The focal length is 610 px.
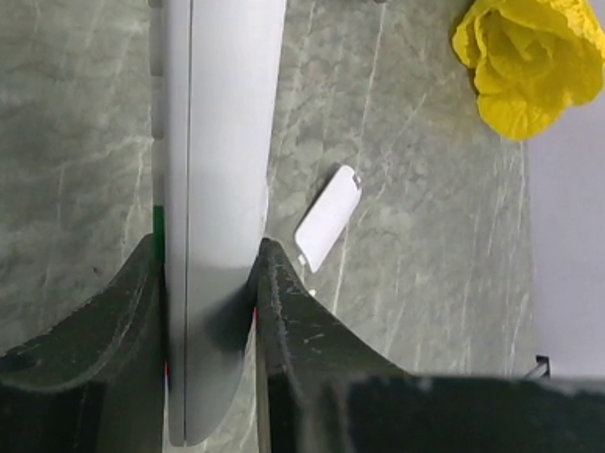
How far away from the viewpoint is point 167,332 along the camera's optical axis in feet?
0.374

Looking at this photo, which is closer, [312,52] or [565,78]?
[312,52]

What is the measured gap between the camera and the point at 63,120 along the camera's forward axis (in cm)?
18.4

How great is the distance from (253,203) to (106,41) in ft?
0.412

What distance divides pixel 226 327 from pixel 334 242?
212mm

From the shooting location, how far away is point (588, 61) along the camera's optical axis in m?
0.522

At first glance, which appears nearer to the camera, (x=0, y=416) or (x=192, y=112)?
(x=0, y=416)

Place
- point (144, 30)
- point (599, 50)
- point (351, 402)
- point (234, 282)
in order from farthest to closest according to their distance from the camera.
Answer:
point (599, 50)
point (144, 30)
point (234, 282)
point (351, 402)

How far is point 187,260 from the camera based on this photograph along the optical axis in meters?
0.106

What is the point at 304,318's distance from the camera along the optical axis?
97 millimetres

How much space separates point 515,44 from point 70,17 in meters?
0.452

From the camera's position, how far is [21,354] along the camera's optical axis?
0.251ft

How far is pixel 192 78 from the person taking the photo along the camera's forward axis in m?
0.083

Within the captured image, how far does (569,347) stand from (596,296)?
7.1cm

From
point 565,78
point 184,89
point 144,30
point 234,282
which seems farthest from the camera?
point 565,78

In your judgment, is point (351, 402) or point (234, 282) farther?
point (234, 282)

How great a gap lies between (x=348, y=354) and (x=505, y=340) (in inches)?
23.48

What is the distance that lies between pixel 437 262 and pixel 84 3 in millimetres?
343

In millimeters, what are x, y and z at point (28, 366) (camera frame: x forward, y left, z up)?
(72, 33, -17)

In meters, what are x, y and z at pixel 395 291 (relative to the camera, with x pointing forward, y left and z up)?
(0.404, -0.059, -0.041)

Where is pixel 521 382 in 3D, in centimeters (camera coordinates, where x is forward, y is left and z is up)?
(3.4, -1.2, -0.8)

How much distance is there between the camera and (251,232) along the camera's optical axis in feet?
0.361

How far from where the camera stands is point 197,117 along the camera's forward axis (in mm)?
87
